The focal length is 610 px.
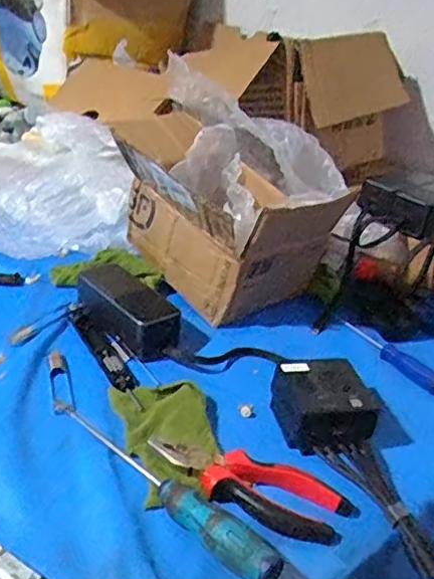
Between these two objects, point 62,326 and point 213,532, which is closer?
point 213,532

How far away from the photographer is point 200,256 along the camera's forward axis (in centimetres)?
68.9

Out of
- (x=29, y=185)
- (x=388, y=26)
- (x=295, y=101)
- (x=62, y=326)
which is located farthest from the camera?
(x=388, y=26)

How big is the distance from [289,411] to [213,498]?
0.385 ft

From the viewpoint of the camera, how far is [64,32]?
115.0 centimetres

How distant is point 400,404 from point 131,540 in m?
0.310

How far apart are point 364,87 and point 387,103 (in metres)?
0.041

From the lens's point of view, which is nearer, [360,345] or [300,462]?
[300,462]

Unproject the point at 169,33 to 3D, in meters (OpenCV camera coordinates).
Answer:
(-0.102, -0.543, 1.307)

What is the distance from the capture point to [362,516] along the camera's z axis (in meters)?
0.470

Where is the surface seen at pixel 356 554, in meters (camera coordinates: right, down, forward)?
(0.102, 0.194, 0.440)

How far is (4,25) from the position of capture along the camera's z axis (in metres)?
1.199

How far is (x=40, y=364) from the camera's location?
594 mm

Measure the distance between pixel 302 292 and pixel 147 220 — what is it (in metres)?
0.204

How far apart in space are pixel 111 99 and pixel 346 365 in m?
0.679

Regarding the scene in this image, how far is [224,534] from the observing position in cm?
41.3

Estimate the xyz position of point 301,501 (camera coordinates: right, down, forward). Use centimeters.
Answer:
(6.7, 16.8, 47.6)

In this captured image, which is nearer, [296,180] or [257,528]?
[257,528]

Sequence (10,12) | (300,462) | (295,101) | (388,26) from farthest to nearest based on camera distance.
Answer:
1. (10,12)
2. (388,26)
3. (295,101)
4. (300,462)

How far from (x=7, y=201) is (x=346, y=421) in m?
0.588

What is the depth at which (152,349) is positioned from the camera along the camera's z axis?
61.2 cm

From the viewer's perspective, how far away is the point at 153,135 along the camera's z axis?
2.585ft

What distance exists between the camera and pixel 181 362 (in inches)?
23.98
